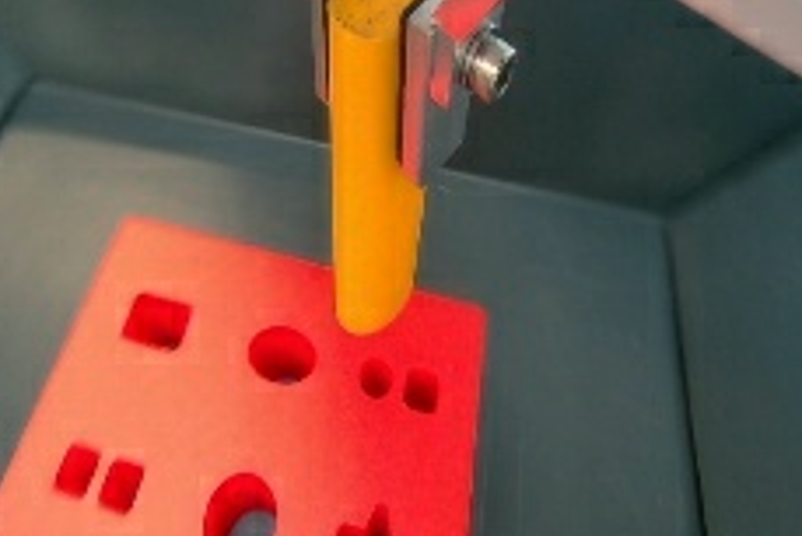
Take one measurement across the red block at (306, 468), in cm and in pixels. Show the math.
Physical span ≈ 22.9 cm
Opposite edges: (19, 445), (470, 482)
Apparent span = √((470 − 19)² + (482 − 445)²) = 453 px
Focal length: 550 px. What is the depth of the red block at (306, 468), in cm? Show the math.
Depth = focal length × physical span / apparent span = 550 × 22.9 / 453 = 27.8 cm
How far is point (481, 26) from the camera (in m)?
0.11
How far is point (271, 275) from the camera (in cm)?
32.6
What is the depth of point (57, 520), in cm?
26.1
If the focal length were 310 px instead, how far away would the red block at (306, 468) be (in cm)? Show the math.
Depth = focal length × physical span / apparent span = 310 × 22.9 / 453 = 15.7 cm
